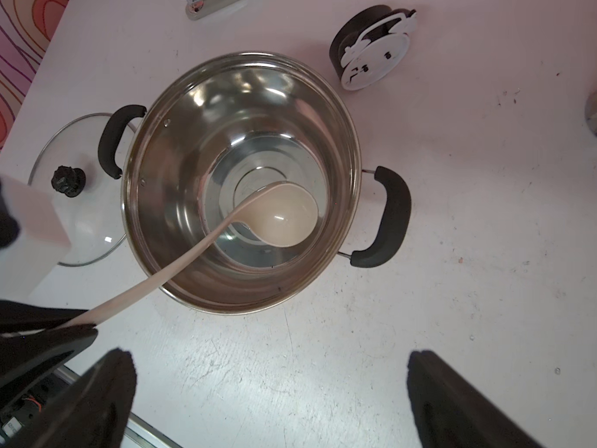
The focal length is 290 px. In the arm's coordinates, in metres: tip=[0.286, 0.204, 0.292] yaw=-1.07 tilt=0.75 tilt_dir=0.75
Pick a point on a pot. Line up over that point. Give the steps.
Pot: pixel (167, 168)
Where the gripper would land: (328, 306)
Error right in the picture: about -0.200 m
Error up in the picture: about 0.161 m
Picture right, in the arm's axes = (cos(yaw), sin(yaw)) = (cos(-1.07), sin(-1.07)) = (0.480, -0.877)
Picture up, in the arm's axes = (-sin(yaw), cos(yaw)) = (0.877, 0.480)
Move = error right * picture right + error up * picture up = -0.200 * (0.480, -0.877) + 0.161 * (0.877, 0.480) = (0.045, 0.253) m
Target = tip + move = (0.286, 0.204) + (0.045, 0.253) = (0.331, 0.457) m
Distance to move = sqrt(0.045^2 + 0.253^2) = 0.257 m
Lined up to begin with (within 0.02 m)? 0.257 >= 0.02, so no
